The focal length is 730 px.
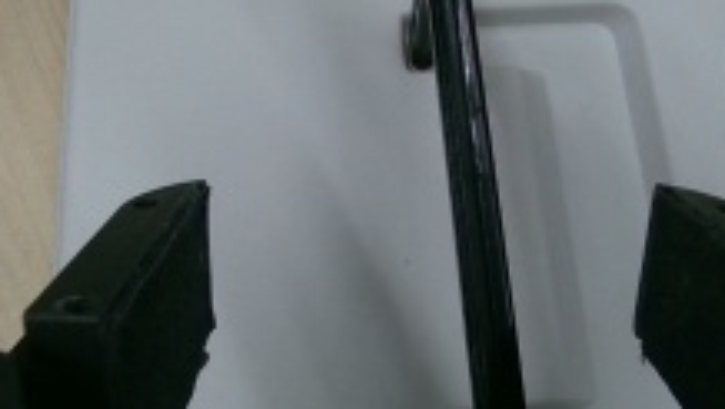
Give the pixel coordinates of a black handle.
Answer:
(473,227)

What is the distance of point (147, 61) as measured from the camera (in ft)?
0.58

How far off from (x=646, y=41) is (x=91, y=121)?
139 mm

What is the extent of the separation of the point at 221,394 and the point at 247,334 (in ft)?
0.04

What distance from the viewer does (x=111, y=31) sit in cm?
17.8

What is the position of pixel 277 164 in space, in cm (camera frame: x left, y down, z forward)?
(2.0, -0.9, 17.0)

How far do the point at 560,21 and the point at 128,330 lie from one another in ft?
0.49

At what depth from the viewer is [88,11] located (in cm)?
17.9

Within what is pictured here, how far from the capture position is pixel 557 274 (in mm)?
167

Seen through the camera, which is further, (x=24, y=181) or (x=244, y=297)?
(x=24, y=181)

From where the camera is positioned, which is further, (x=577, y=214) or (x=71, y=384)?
(x=577, y=214)

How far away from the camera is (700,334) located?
88mm

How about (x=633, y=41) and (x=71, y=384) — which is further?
(x=633, y=41)

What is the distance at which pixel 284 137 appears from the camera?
17.1 centimetres

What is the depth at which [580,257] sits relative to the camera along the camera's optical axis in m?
0.17

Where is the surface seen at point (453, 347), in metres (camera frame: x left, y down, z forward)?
(-0.020, 0.031, 0.160)

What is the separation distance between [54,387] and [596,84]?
15.1cm

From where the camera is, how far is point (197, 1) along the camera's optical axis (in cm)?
17.9
